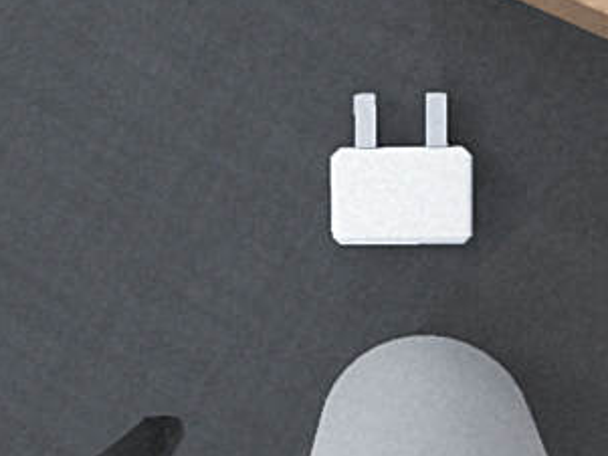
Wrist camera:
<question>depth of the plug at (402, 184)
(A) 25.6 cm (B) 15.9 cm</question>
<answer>A</answer>
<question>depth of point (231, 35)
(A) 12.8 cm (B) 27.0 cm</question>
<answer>B</answer>
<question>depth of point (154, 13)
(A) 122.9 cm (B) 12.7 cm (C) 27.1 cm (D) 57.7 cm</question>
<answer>C</answer>
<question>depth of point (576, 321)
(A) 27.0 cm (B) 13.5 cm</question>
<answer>A</answer>
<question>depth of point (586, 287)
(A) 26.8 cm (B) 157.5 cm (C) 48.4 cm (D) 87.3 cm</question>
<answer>A</answer>
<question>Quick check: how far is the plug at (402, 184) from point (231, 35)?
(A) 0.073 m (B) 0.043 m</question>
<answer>A</answer>
